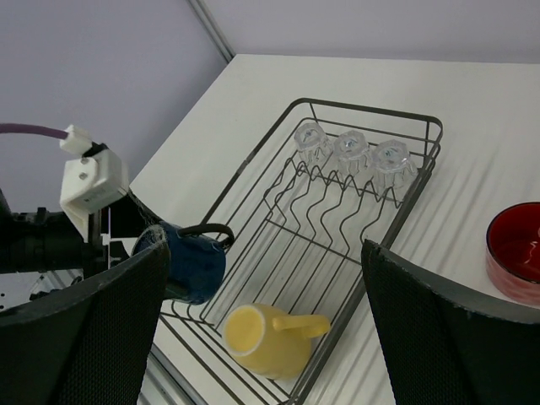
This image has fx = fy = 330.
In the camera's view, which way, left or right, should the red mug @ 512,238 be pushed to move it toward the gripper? left
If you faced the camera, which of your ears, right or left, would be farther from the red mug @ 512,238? right
